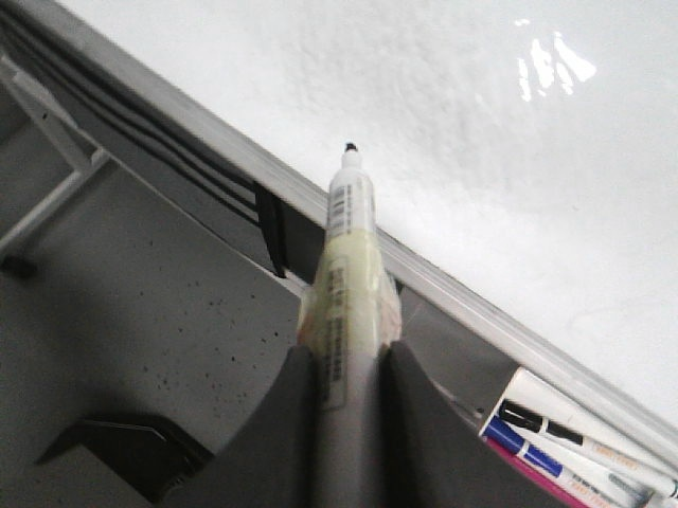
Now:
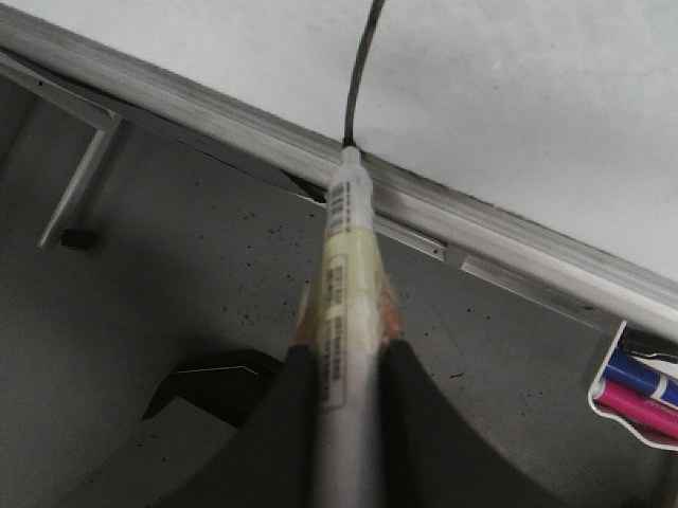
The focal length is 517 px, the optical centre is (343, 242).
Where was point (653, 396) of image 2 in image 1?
[518, 455]
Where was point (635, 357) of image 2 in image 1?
[508, 423]
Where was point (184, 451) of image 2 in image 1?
[80, 493]
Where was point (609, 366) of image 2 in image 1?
[491, 427]
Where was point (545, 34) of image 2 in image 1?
[483, 179]
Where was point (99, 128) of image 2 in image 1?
[76, 169]
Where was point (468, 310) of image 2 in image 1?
hidden
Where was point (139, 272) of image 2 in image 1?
[67, 315]
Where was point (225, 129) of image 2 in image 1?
[281, 188]
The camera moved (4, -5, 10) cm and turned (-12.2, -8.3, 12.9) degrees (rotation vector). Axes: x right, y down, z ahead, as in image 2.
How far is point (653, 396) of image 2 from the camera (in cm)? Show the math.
In image 1: (518, 455)
Lens distortion: small
Without the rotation = (518, 455) rotated by (12.2, 8.3, -12.9) degrees = (626, 293)
Parallax in y = 293 - 396 = -103 px
Pixels from centre = 293 - 242 = 51 px
Depth = (focal length * move down - pixels from centre * move ahead) / parallax = (517 * (-5) - 51 * 10) / (-103) = (-2585 - 510) / (-103) = -3095 / (-103) = 30.0 cm
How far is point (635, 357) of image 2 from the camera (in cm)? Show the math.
In image 1: (508, 423)
Lens distortion: small
Without the rotation = (508, 423) rotated by (12.2, 8.3, -12.9) degrees = (611, 265)
Parallax in y = 265 - 357 = -92 px
Pixels from centre = 265 - 242 = 23 px
Depth = (focal length * move down - pixels from centre * move ahead) / parallax = (517 * (-5) - 23 * 10) / (-92) = (-2585 - 230) / (-92) = -2815 / (-92) = 30.6 cm
